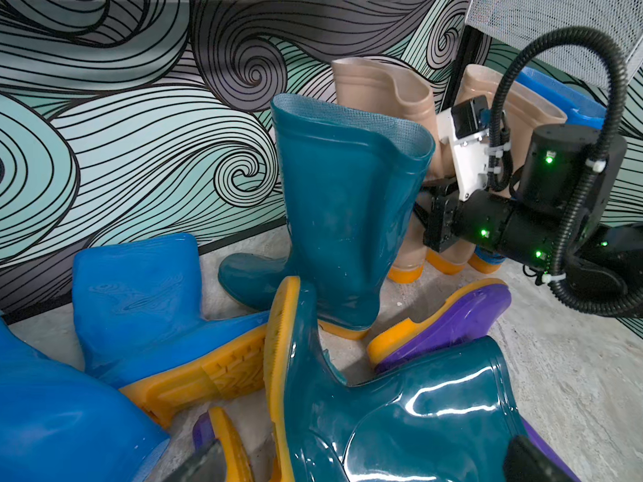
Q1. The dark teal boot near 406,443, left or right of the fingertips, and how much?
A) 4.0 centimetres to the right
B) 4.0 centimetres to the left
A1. A

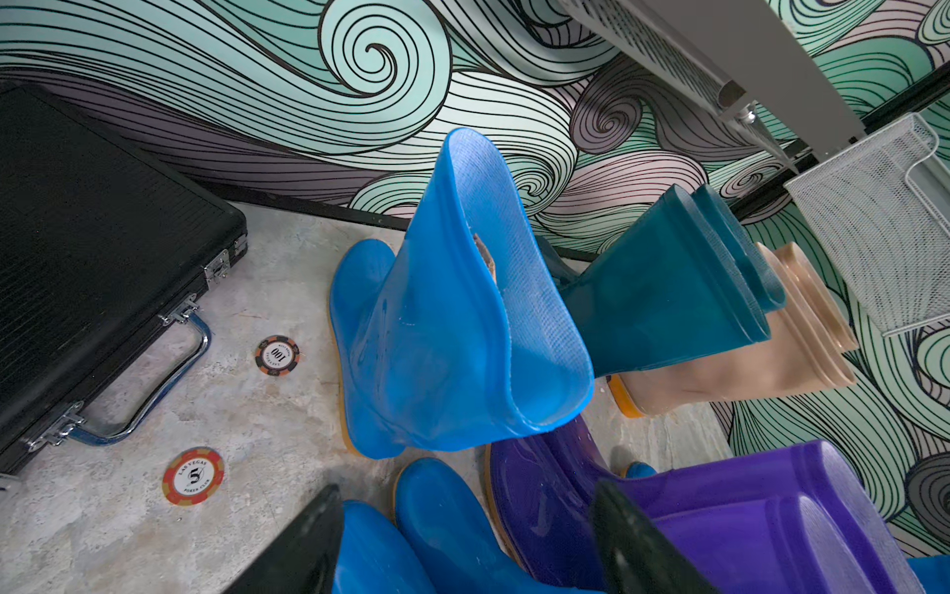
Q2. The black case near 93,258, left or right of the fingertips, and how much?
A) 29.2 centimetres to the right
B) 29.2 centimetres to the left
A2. B

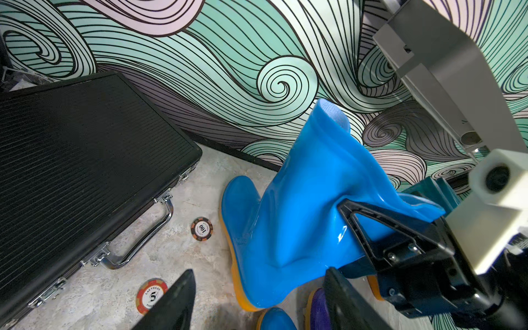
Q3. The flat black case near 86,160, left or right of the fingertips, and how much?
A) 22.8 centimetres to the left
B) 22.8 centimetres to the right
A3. A

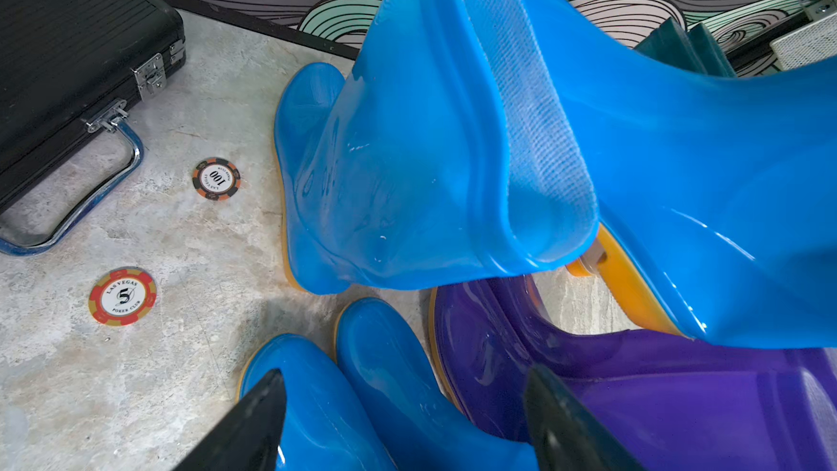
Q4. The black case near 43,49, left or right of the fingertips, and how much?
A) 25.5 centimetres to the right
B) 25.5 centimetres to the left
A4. B

